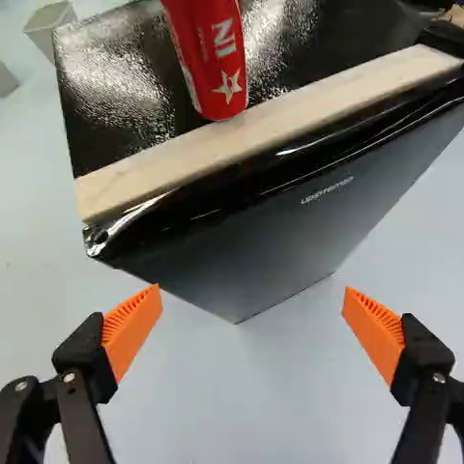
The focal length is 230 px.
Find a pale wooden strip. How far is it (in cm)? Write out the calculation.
Location: (264, 131)
Opposite edges: (77, 203), (444, 53)
Size in pixels = √((444 - 77)² + (203 - 53)²) = 396 px
Actual size ≈ 42.5 cm
Depth = focal length · actual size / size in pixels = 230 · 42.5 / 396 = 24.7 cm
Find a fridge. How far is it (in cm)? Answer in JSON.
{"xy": [264, 226], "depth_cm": 28.1}
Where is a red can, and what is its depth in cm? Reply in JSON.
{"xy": [210, 63], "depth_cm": 19.3}
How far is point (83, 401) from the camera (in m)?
0.093
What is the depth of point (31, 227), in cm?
116.8
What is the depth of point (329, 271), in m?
0.866
